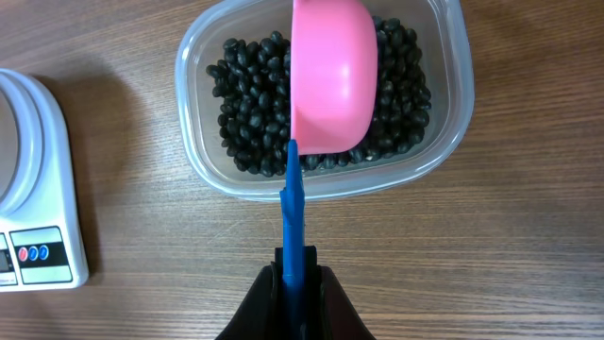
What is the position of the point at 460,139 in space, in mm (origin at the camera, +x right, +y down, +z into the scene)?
(78, -15, 148)

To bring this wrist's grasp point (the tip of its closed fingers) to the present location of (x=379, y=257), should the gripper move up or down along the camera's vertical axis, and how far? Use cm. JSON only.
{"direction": "down", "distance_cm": 3.0}

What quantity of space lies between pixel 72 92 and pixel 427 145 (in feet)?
1.091

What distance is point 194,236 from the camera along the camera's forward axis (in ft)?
0.881

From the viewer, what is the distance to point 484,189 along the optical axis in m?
0.208

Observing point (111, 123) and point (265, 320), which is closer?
point (265, 320)

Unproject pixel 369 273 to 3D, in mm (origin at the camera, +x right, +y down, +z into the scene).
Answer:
(53, 78, 229)

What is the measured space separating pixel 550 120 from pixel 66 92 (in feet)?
1.358

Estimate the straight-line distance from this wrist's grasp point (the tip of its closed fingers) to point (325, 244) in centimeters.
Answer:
14.6

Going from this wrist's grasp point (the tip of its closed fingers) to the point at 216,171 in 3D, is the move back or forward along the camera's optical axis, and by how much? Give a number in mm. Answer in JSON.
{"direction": "forward", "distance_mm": 89}

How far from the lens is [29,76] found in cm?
31.7

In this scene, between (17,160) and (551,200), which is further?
(17,160)

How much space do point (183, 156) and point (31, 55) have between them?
0.212 meters

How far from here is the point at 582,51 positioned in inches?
7.55

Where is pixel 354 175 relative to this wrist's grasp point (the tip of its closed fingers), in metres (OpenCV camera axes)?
(0.030, -0.032, 0.069)

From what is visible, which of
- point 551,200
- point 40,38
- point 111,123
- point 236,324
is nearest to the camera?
point 236,324

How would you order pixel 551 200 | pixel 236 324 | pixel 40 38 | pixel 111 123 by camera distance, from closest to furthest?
1. pixel 236 324
2. pixel 551 200
3. pixel 111 123
4. pixel 40 38

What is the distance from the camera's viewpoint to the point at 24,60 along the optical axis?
0.319 m

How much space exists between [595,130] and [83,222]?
423 mm

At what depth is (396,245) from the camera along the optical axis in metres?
0.224

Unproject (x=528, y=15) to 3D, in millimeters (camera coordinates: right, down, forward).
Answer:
(151, -101, 199)

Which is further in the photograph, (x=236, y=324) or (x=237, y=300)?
(x=237, y=300)

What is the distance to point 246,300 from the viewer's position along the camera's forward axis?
7.0cm

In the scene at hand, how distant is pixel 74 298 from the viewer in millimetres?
307

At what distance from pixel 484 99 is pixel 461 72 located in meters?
0.079

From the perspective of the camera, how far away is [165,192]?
276mm

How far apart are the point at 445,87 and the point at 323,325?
13.5 cm
